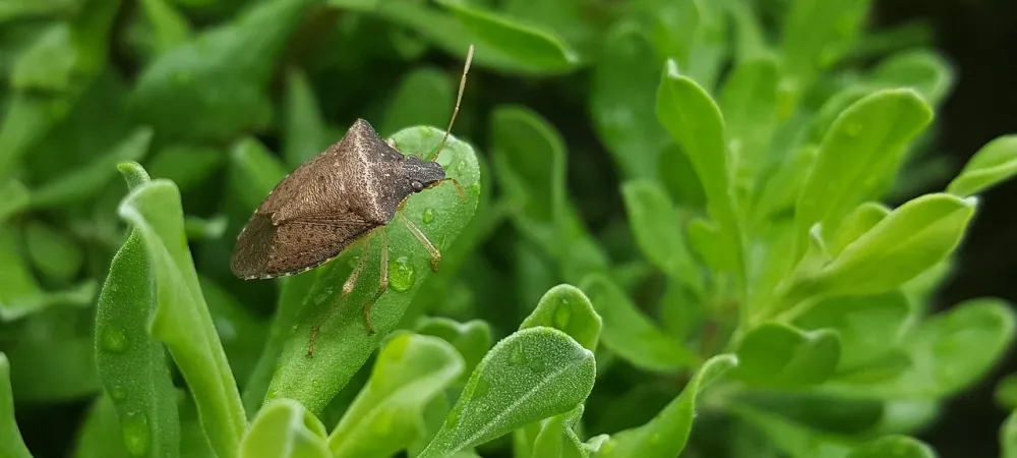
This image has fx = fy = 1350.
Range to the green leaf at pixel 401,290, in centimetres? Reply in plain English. It's about 6.9 cm away.
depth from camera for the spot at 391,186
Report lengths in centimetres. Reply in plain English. About 8.0 cm.
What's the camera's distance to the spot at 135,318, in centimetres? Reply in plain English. Close to 6.6 cm.
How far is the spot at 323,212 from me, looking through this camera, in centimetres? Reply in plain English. The spot at 323,212 sits about 8.0 cm away.
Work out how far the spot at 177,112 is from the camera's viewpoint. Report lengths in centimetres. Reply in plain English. Approximately 8.8 cm.
